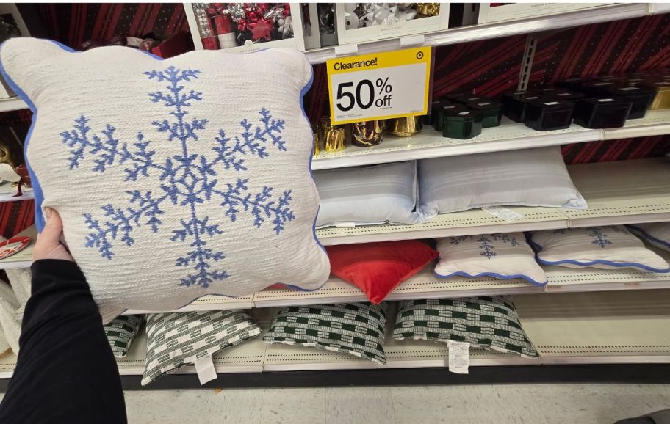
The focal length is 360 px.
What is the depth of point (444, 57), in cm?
105.5
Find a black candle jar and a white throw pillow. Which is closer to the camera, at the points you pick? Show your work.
Black candle jar: pixel (602, 112), depth ≈ 78.9 cm
White throw pillow: pixel (496, 181), depth ≈ 94.1 cm
Comparison: 78.9 < 94.1
Closer: black candle jar
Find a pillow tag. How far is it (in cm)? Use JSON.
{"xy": [502, 213], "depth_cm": 93.7}
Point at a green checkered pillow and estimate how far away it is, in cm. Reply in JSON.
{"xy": [465, 323], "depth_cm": 108.2}
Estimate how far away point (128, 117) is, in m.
0.558
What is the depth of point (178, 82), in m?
0.576
